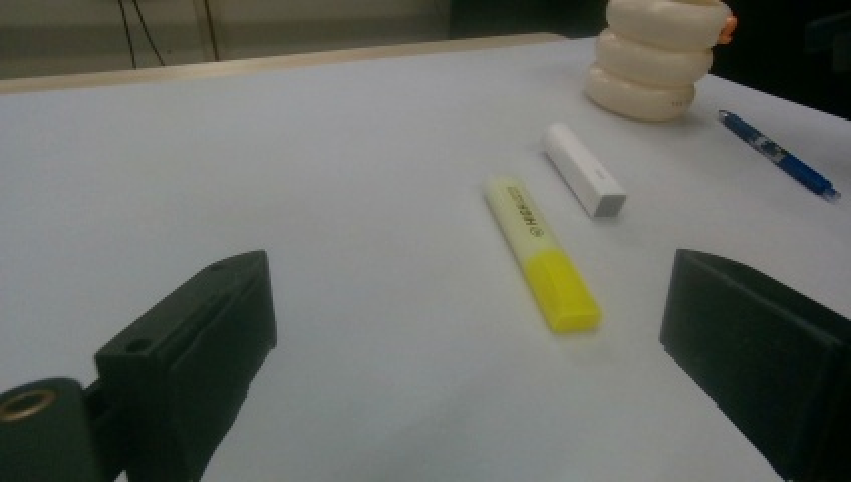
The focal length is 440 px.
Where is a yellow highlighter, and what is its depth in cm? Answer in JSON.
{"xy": [562, 296], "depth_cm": 19.9}
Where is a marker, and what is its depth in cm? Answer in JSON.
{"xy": [795, 167], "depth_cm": 34.5}
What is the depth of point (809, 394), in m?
0.061
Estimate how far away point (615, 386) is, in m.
0.181
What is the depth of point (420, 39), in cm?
180.3
